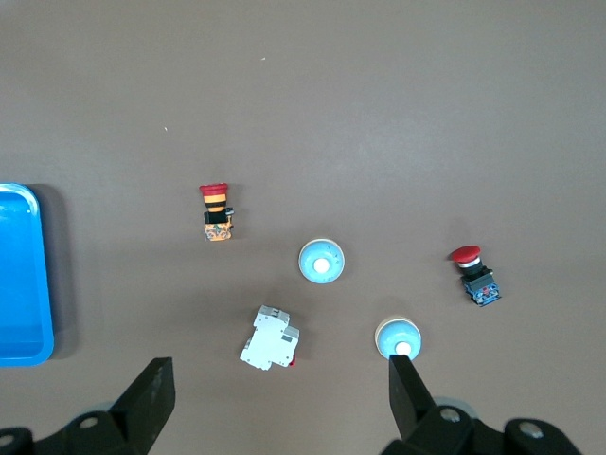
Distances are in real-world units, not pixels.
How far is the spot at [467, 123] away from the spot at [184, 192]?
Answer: ~403 mm
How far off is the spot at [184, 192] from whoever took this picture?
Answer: ~521 mm
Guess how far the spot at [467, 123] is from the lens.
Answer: ~494 mm
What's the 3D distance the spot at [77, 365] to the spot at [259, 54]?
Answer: ~535 mm
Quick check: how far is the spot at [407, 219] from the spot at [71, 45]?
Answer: ~527 mm
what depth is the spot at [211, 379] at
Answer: ~551 mm
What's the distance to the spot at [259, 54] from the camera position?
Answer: ~495 mm
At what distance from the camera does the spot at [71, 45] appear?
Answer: ~504 mm
